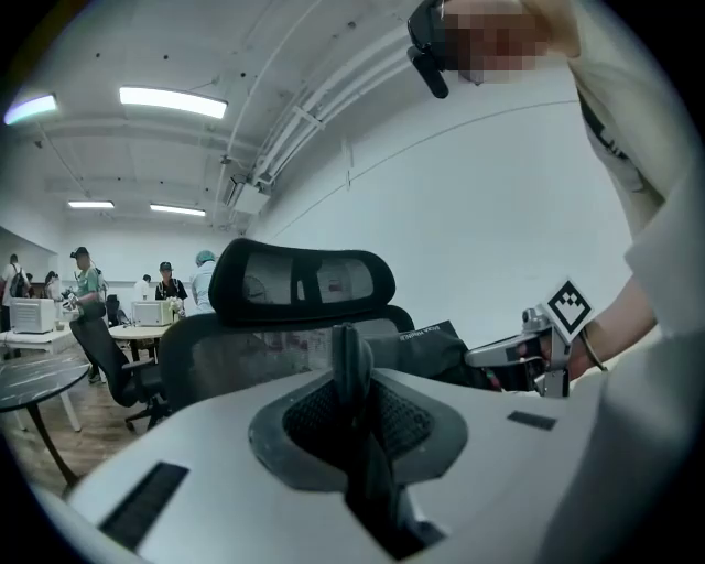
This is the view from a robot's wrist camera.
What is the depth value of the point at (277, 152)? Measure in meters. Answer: roughly 1.683 m
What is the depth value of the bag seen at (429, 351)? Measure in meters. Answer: roughly 0.242 m
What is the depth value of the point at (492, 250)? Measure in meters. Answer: roughly 0.794 m
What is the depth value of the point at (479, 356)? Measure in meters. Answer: roughly 0.192 m
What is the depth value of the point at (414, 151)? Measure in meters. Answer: roughly 1.084 m
